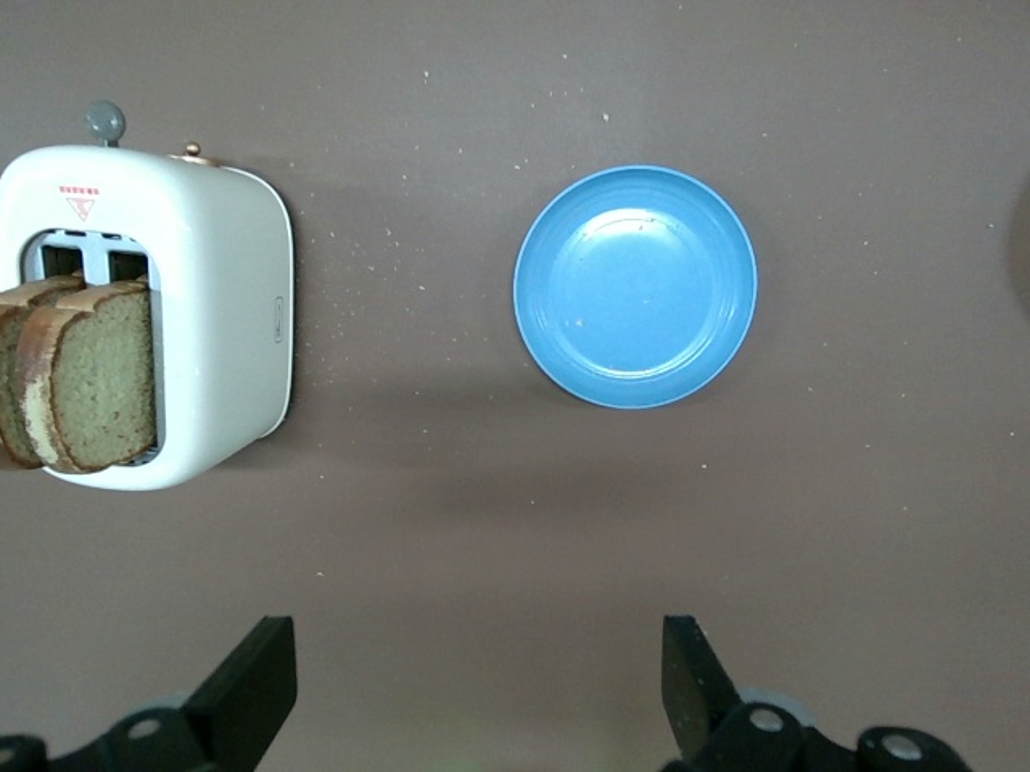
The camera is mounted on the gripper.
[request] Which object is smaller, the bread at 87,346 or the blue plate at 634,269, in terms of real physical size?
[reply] bread
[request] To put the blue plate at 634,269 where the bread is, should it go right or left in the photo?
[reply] left
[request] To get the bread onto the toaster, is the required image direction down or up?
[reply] up
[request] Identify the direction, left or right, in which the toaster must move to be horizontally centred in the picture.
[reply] right
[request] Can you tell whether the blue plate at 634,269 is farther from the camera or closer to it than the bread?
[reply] farther
